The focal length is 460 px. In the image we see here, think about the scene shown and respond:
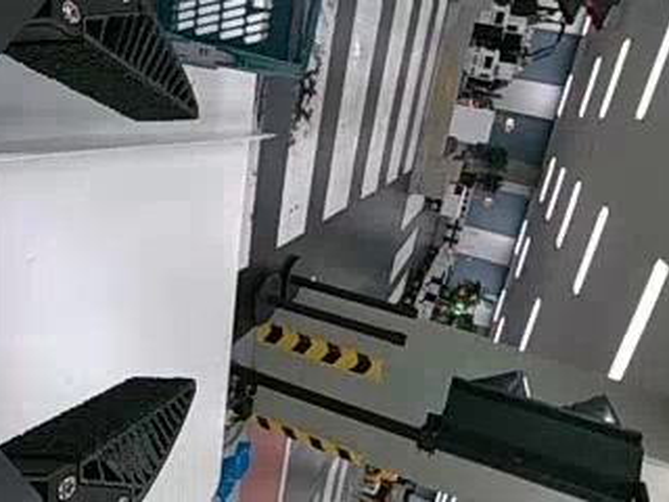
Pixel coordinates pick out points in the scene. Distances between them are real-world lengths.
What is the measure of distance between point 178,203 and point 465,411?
60.06 inches

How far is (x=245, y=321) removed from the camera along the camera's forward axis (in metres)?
2.679

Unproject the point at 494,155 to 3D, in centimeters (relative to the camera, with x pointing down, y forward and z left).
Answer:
(-313.3, 1455.0, -527.0)

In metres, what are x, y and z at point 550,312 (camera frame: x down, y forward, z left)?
(1.028, 7.282, -3.597)

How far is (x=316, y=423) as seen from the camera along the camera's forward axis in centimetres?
282.6

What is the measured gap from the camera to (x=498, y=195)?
15.190 m

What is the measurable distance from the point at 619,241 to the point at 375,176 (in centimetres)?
291.9

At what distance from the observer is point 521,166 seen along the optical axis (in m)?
14.652

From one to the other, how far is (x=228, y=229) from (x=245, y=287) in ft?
6.301

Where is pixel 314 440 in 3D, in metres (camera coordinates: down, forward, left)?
(1.190, 2.860, 0.120)

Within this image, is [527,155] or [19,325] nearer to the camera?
[19,325]

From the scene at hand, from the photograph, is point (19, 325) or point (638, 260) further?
point (638, 260)

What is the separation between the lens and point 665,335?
10.803 feet

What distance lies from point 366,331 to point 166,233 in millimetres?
2060

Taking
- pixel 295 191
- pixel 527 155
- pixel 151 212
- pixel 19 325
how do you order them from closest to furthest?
pixel 19 325
pixel 151 212
pixel 295 191
pixel 527 155

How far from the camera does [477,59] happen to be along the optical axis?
821.3cm

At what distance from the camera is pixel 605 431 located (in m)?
1.600

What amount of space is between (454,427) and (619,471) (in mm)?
604

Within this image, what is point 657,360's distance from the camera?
3313mm

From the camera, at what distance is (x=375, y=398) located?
2660 mm

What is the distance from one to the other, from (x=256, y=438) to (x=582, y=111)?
9805mm

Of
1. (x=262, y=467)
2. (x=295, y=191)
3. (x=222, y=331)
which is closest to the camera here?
(x=222, y=331)

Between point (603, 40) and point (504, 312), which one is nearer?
point (603, 40)
